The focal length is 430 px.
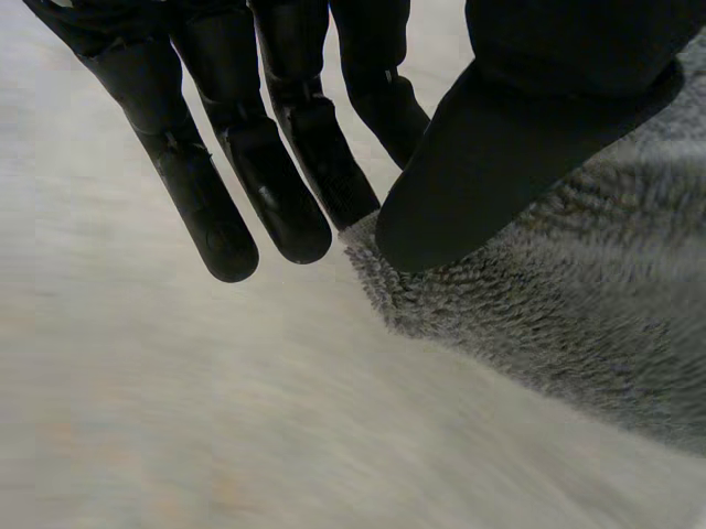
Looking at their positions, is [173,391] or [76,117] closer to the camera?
[173,391]

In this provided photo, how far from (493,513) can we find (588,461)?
0.416 feet

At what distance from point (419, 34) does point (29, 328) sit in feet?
2.35

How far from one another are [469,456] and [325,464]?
6.41 inches

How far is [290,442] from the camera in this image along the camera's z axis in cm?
49.0

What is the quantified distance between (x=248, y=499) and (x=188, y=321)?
217mm

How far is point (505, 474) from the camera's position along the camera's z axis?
485mm

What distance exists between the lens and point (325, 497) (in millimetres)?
471

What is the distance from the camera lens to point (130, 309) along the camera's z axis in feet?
1.75

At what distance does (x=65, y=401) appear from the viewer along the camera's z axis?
0.49 m

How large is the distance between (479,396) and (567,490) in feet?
0.45

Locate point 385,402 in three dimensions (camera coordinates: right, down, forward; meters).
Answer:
(0.037, 0.159, 0.509)

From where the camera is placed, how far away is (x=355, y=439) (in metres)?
0.49

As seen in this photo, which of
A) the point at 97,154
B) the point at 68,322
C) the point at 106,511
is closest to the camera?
the point at 106,511

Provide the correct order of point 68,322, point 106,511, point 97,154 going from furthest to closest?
1. point 97,154
2. point 68,322
3. point 106,511

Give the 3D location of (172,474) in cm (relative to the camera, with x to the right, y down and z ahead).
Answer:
(-20.0, 22.8, 47.4)

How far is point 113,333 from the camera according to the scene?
0.52 metres

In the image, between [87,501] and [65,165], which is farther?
[65,165]

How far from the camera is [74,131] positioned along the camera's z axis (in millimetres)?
617

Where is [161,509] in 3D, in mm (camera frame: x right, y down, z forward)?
(-207, 260, 461)

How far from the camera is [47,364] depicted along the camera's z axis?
0.51 metres

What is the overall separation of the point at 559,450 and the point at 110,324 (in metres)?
0.55

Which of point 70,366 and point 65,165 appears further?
point 65,165
